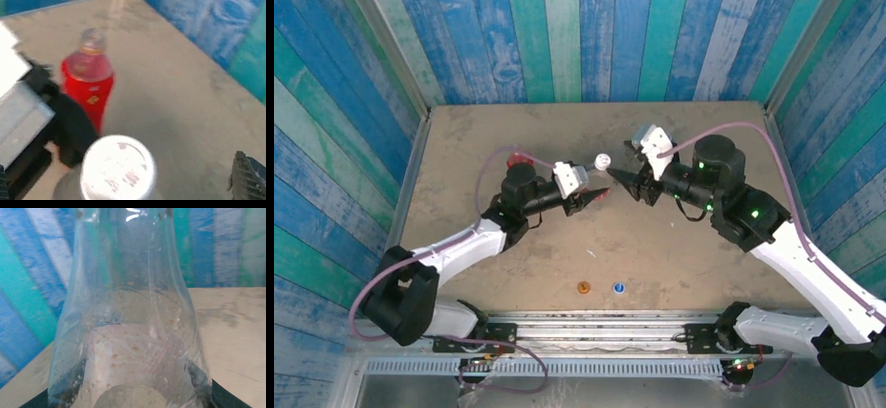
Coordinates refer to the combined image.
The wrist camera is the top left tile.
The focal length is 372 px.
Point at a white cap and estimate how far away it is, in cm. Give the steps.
Pixel: (116, 174)
Edges: (80, 170), (156, 184)
Apparent size = sqrt((156 - 80)^2 + (184 - 170)^2) = 77 px
True size: about 3.0 cm
Distance from the camera = focal length * true size / apparent size = 372 * 3.0 / 77 = 14.5 cm
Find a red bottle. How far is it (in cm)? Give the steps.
Pixel: (88, 83)
Edges: (60, 71), (113, 85)
Apparent size = sqrt((113 - 60)^2 + (85 - 71)^2) = 55 px
True size: about 6.3 cm
Distance from the camera = focal length * true size / apparent size = 372 * 6.3 / 55 = 42.6 cm
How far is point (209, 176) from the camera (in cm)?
55.4
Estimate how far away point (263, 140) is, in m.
0.63
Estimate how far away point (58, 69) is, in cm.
68.0
